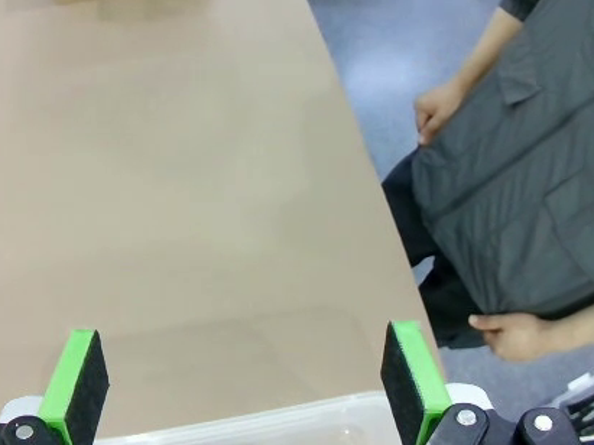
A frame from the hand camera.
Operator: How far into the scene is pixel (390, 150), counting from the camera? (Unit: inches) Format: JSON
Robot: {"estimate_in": 70.4}
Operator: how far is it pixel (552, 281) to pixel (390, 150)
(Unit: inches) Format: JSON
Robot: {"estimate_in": 47.8}
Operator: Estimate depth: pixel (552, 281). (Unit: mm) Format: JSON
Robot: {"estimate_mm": 616}
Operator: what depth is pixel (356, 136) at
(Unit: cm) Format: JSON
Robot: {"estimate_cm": 65.7}
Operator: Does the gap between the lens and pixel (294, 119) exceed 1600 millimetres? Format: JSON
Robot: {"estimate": false}
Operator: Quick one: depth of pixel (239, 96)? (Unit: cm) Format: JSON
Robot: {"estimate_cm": 65.5}
